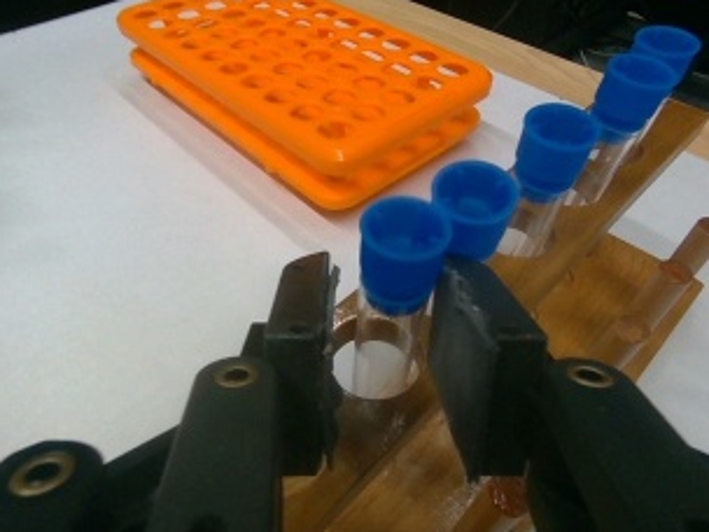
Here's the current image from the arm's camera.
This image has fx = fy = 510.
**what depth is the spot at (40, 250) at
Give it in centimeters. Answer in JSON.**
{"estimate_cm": 25.9}

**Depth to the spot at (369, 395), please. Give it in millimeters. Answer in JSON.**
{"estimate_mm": 94}

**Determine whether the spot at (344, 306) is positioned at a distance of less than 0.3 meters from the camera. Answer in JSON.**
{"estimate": true}

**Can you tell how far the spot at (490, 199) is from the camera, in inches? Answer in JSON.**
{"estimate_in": 3.4}

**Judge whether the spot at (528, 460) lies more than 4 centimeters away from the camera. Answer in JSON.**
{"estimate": true}

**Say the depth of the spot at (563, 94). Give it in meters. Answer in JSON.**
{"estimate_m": 0.408}

